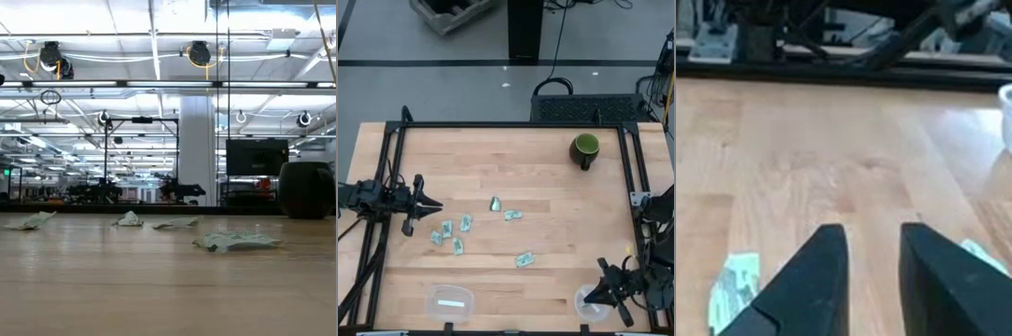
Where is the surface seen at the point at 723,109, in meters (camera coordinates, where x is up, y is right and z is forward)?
(0.061, -0.125, 0.639)

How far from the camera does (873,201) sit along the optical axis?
495 millimetres

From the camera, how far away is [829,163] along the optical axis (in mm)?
549

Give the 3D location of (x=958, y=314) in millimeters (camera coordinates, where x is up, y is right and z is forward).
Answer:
(-17, 13, 76)

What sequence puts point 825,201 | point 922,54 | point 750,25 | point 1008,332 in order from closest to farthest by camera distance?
point 1008,332, point 825,201, point 750,25, point 922,54

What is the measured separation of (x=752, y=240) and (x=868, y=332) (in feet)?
0.37

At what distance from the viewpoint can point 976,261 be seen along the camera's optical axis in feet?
0.29

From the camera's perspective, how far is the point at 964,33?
1.936 feet

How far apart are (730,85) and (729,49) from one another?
0.245ft

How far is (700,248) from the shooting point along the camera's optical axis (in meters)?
0.41

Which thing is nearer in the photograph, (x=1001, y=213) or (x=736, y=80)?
(x=1001, y=213)

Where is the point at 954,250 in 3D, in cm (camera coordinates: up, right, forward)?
(-1.2, 1.6, 9.5)

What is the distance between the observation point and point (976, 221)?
0.49m

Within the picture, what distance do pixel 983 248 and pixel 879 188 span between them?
0.10 meters

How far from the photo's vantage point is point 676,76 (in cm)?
72.0

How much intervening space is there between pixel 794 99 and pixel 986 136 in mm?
208

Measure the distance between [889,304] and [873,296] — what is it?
0.01 metres

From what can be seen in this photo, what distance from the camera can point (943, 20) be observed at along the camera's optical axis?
1.866 feet

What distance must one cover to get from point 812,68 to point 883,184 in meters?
0.26

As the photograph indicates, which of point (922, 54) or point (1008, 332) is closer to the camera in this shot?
point (1008, 332)

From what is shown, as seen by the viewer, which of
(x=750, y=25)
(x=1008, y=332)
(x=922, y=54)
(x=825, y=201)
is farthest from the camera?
(x=922, y=54)

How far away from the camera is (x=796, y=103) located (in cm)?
67.8
